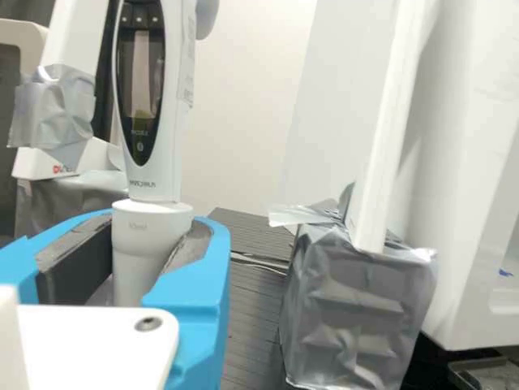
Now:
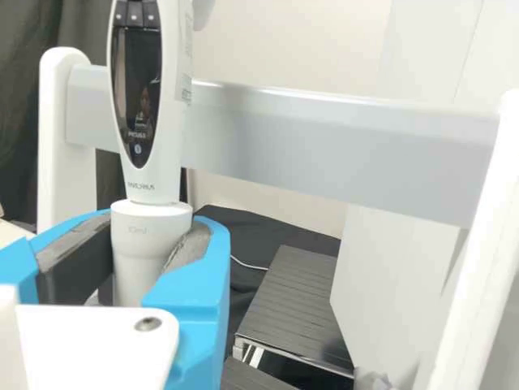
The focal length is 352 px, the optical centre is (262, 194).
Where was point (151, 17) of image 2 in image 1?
moved
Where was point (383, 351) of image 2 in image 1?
[330, 188]
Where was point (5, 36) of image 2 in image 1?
out of view
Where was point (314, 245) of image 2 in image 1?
hidden
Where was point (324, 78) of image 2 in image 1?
[250, 92]
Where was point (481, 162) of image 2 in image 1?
out of view
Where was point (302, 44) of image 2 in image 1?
[233, 62]
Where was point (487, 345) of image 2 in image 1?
[425, 11]
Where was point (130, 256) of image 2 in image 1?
moved
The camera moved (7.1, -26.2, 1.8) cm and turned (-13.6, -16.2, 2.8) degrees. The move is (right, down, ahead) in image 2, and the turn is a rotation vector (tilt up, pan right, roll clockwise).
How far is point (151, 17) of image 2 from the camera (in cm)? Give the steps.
Match in image 1: it moved, so can't triangulate
Depth by eye ≈ 10.0 cm
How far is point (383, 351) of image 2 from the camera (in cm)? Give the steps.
Match in image 1: (330, 188)
Lens distortion: small
Corrected for the turn = (330, 188) rotated by (13.6, 16.2, -2.8) degrees = (445, 90)
Shift in y = 90 − 351 = -261 px
Pixels from centre = 90 − 194 = -104 px
Depth = (focal length × move down − pixels from centre × move ahead) ÷ shift = (352 × (-26.2) − (-104) × 1.8) ÷ (-261) = (-9222.4 − (-187.2)) ÷ (-261) = -9035.2 ÷ (-261) = 34.6 cm
